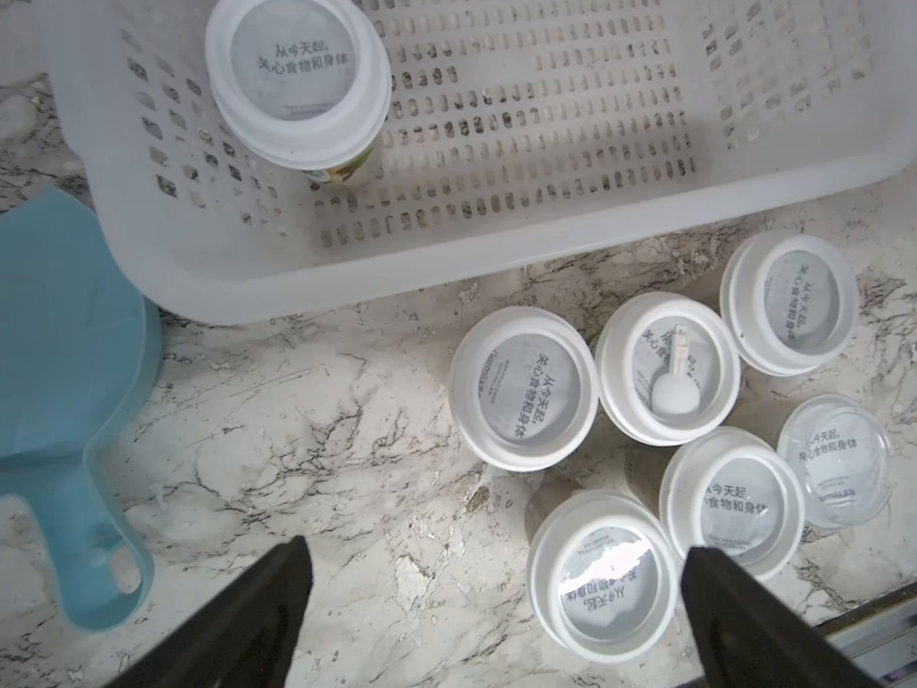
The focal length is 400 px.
the light blue scoop located at column 38, row 329 left-right relation to gripper ... left
EE-frame vertical error the white perforated basket located at column 609, row 109 ... up: 0.095 meters
lateral correction for the white-lidded cup located at column 296, row 55 ... left: 0.079 meters
required lateral move for the white perforated basket located at column 609, row 109 ... right
